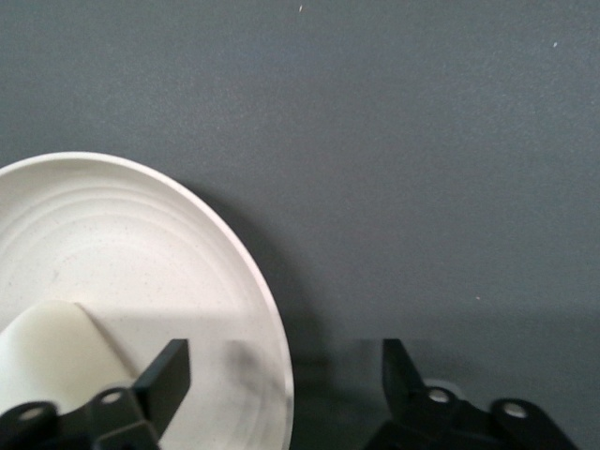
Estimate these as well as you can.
How far away does the point at column 449, row 362 sit from the point where this was shot? (Unit: inches) Number only.
6

Depth estimate for the plate at pixel column 141, row 253, please. (Unit: inches) Number only.
7

Estimate the distance that separates the bun at pixel column 56, row 352 and the plate at pixel column 141, row 253. (Unit: inches) Number only.
2

What is the depth value of the point at column 201, row 305? (Unit: inches) Number only.
7

